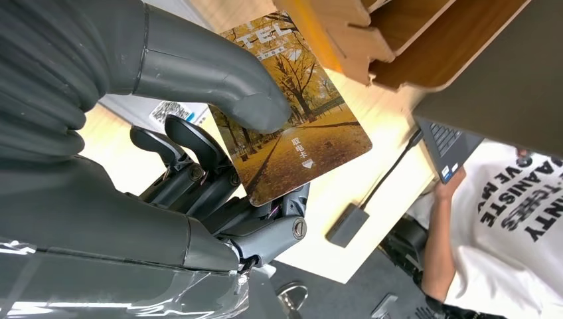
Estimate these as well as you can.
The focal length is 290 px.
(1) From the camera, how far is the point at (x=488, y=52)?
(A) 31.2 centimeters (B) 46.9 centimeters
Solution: (A)
